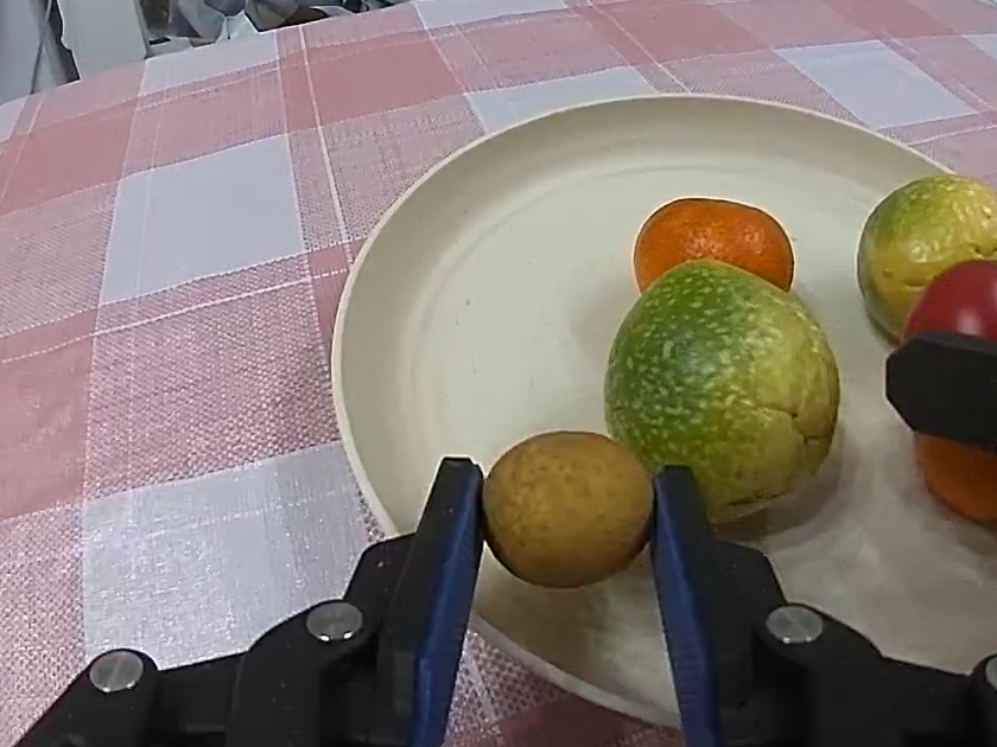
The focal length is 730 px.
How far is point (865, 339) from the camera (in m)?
0.187
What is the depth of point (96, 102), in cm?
29.0
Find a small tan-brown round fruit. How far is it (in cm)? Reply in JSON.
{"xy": [569, 502], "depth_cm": 10.5}
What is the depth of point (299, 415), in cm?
17.1
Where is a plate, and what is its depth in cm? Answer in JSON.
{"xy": [489, 293], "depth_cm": 19.3}
